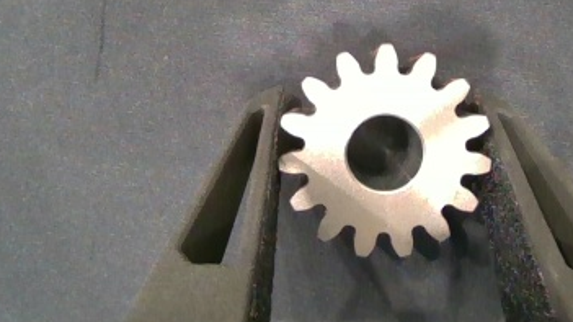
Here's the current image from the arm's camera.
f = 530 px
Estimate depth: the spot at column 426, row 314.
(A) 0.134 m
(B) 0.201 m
(A)

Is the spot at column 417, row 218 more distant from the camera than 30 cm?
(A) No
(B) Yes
(A)

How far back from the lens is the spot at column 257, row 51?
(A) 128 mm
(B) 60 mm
(A)

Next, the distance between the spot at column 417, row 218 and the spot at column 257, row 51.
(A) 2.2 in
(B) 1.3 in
(A)

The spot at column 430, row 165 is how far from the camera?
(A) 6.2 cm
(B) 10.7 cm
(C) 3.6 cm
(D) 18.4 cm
(B)

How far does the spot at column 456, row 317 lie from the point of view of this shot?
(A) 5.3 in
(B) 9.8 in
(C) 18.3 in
(A)

